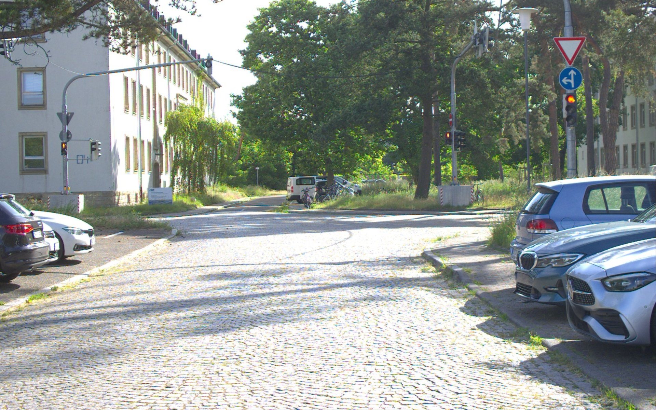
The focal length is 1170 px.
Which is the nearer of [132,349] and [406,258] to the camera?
[132,349]

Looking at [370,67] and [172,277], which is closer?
[172,277]

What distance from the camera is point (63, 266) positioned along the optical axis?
21.6 metres

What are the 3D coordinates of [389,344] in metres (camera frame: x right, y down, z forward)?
(0.58, 1.30, 10.70)

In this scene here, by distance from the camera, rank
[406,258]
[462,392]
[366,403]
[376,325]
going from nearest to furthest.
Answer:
1. [366,403]
2. [462,392]
3. [376,325]
4. [406,258]

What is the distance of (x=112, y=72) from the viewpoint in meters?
53.6

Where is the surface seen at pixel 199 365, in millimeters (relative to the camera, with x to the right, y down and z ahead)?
(-1040, 1340, 9616)

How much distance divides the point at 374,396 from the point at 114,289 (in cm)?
949

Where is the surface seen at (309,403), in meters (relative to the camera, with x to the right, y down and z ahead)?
(-0.11, 1.36, 7.89)

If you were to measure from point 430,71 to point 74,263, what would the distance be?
122 ft

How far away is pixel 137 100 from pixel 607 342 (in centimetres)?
6084

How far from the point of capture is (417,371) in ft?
30.2

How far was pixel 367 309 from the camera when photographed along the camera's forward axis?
530 inches

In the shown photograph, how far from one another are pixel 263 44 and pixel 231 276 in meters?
53.3

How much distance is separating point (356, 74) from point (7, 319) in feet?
148

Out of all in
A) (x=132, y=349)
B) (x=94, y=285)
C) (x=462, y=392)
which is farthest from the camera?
(x=94, y=285)

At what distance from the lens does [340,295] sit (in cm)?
1529

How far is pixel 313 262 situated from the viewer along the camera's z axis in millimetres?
21286

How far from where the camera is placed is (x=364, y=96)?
189 feet

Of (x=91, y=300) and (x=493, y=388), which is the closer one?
(x=493, y=388)

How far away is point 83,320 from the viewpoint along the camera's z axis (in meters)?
13.0

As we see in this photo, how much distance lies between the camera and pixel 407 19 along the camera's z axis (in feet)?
185

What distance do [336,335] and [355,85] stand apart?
46746mm
